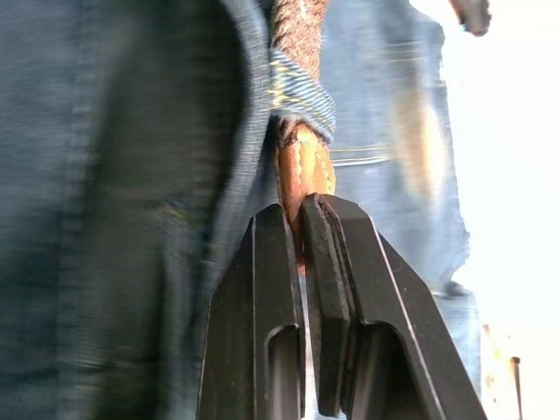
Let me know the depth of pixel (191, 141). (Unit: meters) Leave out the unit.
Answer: 0.10
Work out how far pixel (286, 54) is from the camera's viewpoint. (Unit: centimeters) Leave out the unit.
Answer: 10
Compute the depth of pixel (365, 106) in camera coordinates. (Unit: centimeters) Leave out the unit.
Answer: 26
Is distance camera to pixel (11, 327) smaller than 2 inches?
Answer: no
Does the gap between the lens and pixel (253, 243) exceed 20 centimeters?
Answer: no
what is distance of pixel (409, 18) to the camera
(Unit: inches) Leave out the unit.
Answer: 13
